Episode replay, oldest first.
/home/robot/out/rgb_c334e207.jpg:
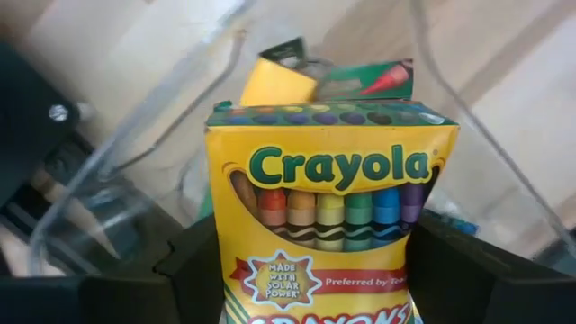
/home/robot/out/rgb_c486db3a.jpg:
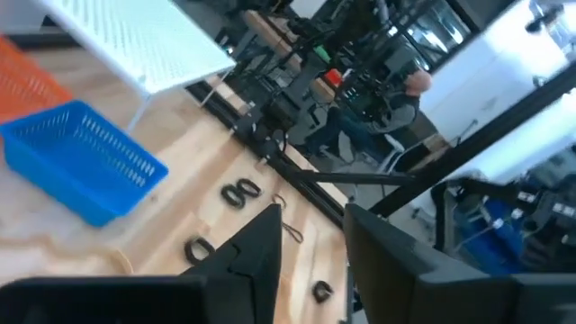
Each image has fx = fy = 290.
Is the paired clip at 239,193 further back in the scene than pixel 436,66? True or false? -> False.
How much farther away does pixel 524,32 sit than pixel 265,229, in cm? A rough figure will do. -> Something like 344 centimeters.
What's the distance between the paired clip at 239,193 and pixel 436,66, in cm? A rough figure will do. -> My estimate is 431 centimeters.
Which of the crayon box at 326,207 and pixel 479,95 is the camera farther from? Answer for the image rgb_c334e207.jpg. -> Pixel 479,95 sits farther back.
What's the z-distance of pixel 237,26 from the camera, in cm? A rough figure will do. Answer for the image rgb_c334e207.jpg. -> Around 19 centimeters.
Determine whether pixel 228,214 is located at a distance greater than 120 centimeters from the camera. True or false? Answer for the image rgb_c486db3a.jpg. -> False.
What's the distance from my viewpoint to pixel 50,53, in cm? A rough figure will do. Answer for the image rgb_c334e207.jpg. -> Roughly 19 centimeters.
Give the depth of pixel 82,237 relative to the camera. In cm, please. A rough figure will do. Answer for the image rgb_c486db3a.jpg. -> 34 centimeters or so.
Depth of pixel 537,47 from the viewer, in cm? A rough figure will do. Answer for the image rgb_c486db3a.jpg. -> Roughly 347 centimeters from the viewpoint.
